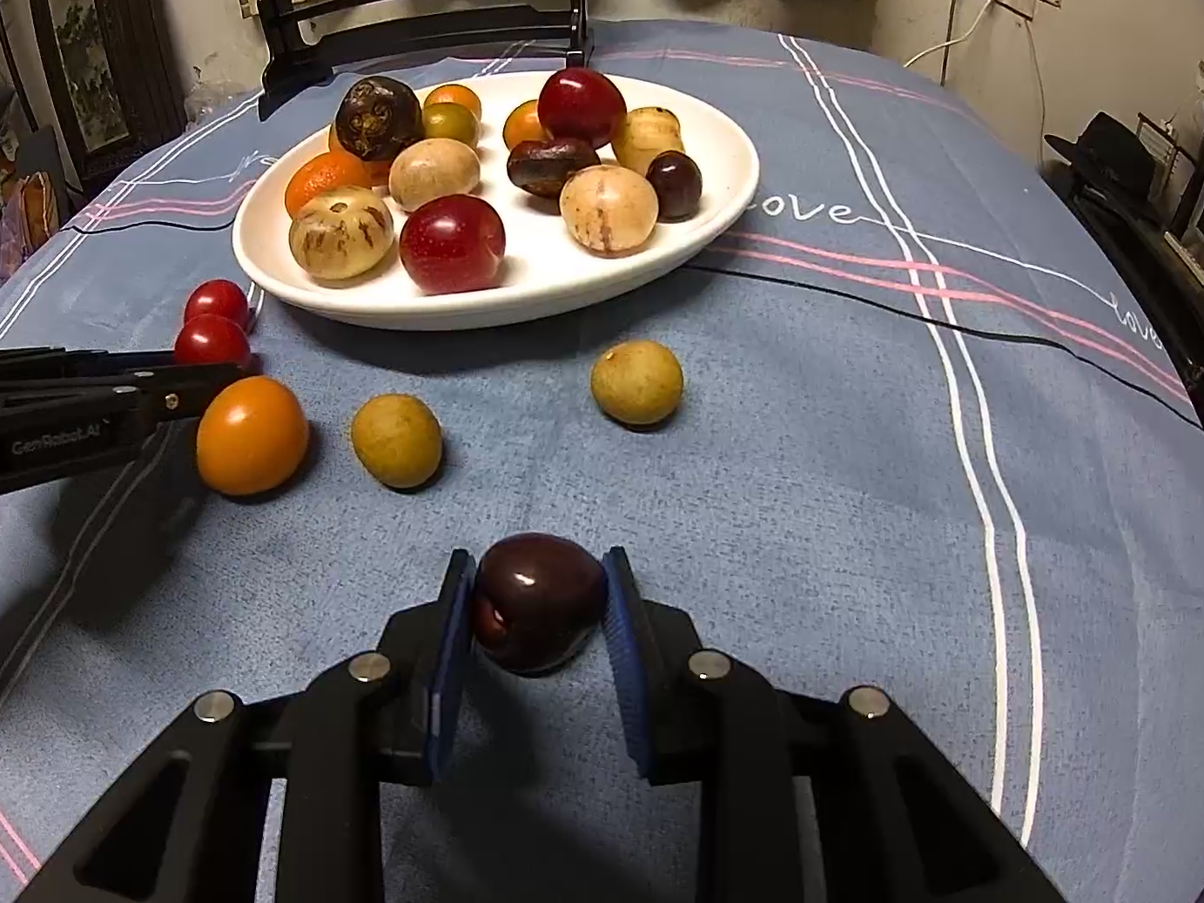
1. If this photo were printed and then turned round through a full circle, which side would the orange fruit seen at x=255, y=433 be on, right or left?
left
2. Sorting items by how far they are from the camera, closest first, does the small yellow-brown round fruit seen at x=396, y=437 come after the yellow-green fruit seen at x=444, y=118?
no
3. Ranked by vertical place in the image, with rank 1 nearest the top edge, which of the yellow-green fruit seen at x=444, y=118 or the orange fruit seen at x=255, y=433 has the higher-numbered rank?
the orange fruit
